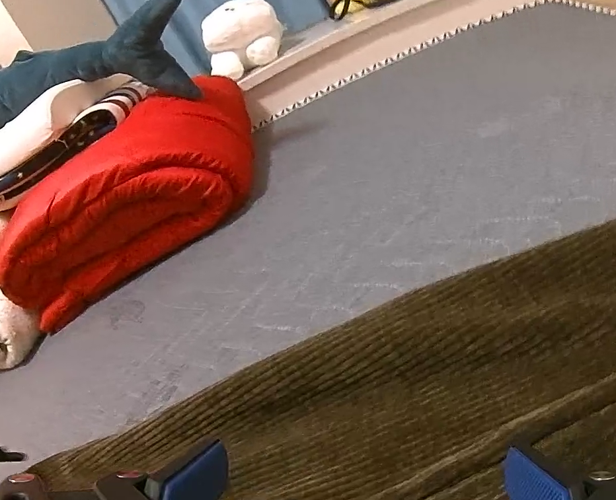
distance camera the spot at (46, 190)
(Unit: mm)
=> 871
distance camera the spot at (518, 134)
(Unit: mm)
=> 582
distance camera the spot at (183, 22)
(Unit: mm)
=> 1805
